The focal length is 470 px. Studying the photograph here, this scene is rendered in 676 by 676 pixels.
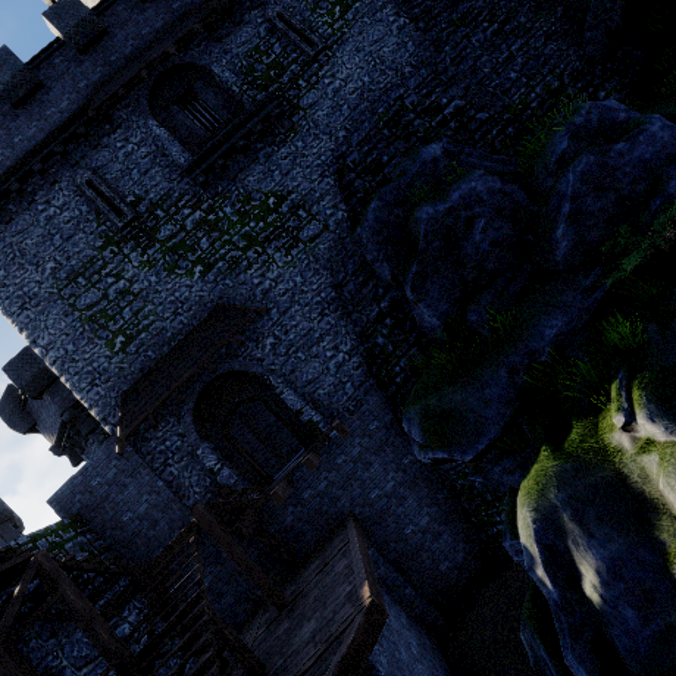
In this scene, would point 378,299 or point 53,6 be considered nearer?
point 378,299

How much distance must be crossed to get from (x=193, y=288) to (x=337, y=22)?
1133cm

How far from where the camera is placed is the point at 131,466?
1485 cm

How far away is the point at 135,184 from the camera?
16.4m

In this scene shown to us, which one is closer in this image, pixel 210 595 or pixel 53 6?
pixel 210 595

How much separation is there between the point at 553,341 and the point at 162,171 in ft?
45.6

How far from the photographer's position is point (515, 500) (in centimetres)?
1032

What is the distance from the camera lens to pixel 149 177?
16413mm

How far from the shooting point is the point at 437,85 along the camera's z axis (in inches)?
655

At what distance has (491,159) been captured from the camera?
14981mm

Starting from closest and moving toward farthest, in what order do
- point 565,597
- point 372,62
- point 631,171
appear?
point 565,597
point 631,171
point 372,62

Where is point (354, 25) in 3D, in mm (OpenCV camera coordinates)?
(603, -11634, 17467)

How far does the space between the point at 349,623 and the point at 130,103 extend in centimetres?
1779

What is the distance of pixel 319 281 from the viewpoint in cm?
1599

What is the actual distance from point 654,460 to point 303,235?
39.3ft

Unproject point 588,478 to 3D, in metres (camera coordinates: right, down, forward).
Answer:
(4.25, 2.38, 8.14)

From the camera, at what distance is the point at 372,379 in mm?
15549

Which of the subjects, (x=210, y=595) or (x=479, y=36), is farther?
(x=479, y=36)

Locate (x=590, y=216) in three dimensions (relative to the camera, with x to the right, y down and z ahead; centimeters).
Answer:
(577, -279, 1096)

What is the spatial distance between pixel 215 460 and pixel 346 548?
5.32 m

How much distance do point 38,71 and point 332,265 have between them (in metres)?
12.7

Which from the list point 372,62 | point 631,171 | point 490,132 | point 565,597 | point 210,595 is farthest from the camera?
point 372,62

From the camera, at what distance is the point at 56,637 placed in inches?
409
